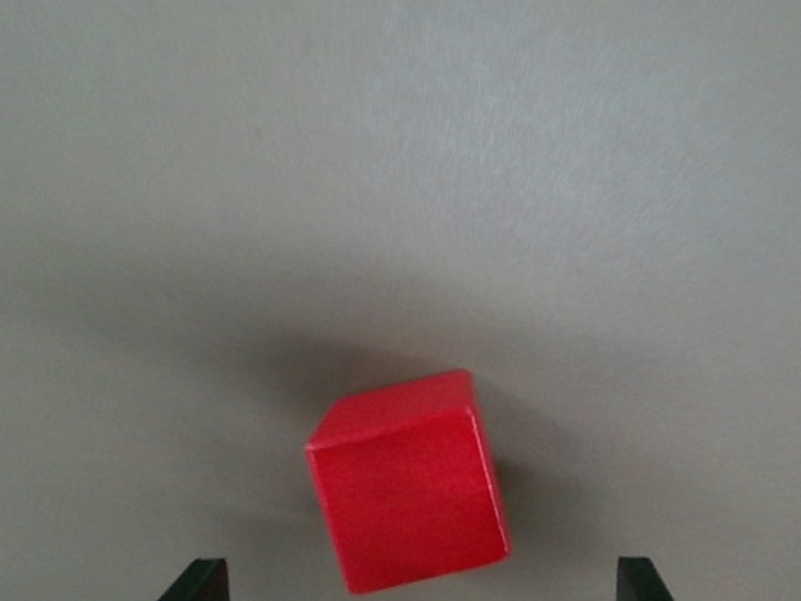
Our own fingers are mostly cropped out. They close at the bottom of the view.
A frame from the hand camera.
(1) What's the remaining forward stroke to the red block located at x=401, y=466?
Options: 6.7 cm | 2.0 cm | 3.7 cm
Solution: 2.0 cm
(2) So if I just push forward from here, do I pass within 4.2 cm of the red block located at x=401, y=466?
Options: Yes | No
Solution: Yes
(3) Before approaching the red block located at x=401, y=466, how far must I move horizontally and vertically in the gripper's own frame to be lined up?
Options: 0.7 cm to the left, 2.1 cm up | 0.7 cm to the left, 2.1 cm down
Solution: 0.7 cm to the left, 2.1 cm up
